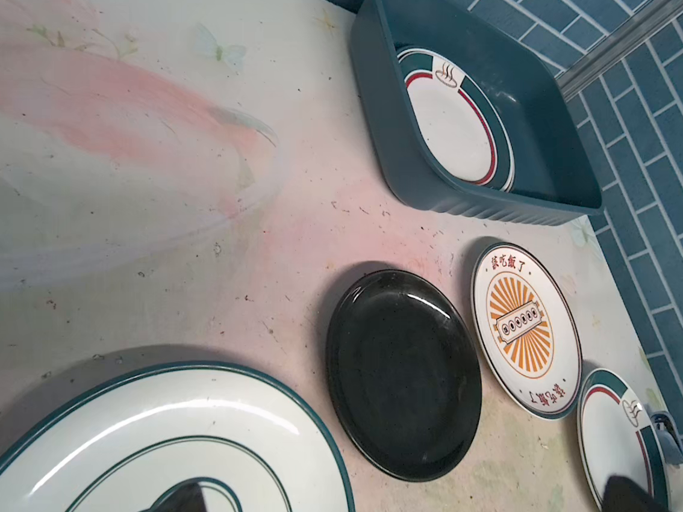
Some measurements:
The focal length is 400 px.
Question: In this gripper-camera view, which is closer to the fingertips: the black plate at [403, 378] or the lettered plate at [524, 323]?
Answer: the black plate

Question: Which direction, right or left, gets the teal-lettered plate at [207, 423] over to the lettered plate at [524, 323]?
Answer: right

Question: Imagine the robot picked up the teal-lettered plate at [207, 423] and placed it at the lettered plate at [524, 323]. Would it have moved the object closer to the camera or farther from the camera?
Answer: farther

